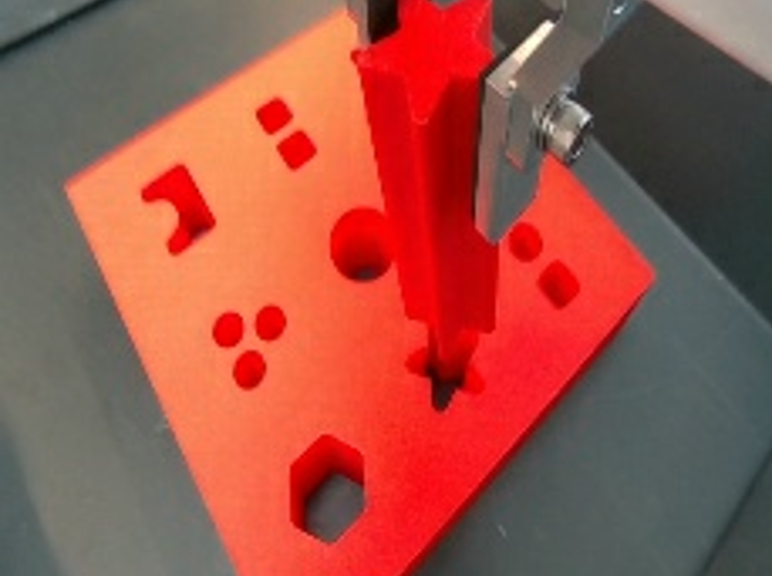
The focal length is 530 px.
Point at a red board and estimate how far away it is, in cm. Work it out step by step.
Position in the image: (241, 240)
Edges: (117, 153), (487, 478)
Size in the image = sqrt((487 - 117)**2 + (478 - 153)**2) = 492 px
Actual size ~ 24.0 cm
Depth = focal length * actual size / size in the image = 530 * 24.0 / 492 = 25.9 cm
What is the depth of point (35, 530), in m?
0.262
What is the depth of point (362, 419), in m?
0.244
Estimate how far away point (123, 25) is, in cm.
40.5
